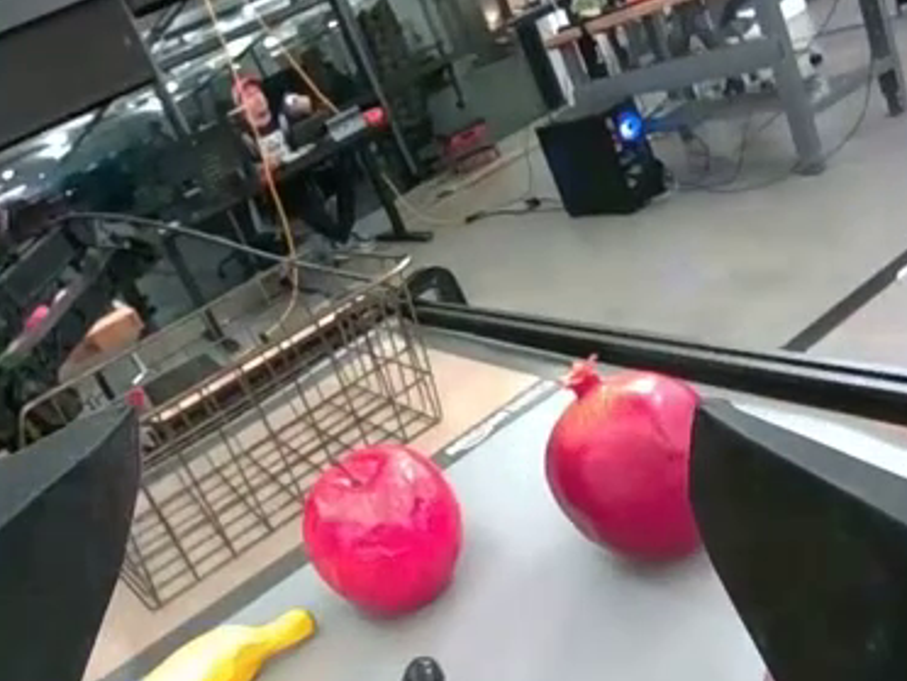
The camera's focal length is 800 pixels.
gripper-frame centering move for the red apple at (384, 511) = 0.1 inches right, then 6.7 inches down.
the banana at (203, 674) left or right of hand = Left.
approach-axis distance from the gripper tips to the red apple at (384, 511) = 9.0 inches.
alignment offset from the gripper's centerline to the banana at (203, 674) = 3.3 inches left, then 9.5 inches down.
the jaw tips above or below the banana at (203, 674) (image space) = Above.
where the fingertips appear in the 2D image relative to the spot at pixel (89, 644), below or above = Above.
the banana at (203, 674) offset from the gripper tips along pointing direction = 7.7 inches.
